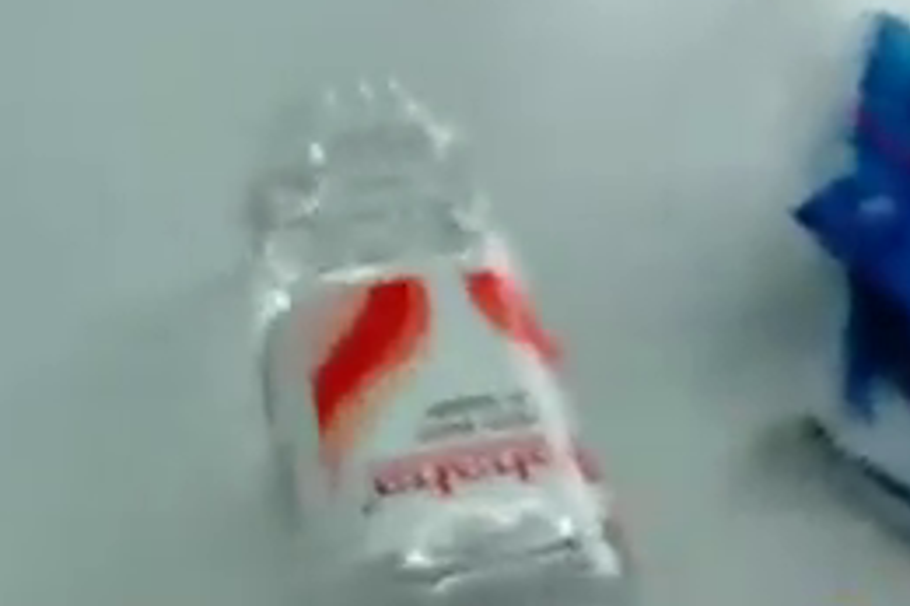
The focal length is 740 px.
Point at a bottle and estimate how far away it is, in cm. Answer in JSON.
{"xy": [453, 509], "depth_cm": 10.2}
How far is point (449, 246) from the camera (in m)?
0.126
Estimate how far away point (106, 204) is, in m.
0.208
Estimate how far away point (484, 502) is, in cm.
10.2
